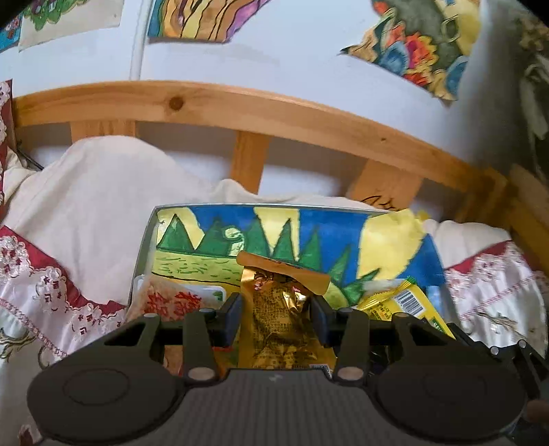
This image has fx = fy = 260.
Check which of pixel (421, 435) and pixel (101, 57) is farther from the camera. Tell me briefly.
Looks like pixel (101, 57).
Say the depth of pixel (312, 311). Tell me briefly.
0.132m.
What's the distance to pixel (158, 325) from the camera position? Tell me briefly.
Approximately 0.085m.
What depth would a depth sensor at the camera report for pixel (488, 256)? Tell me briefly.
Somewhere near 0.286m.
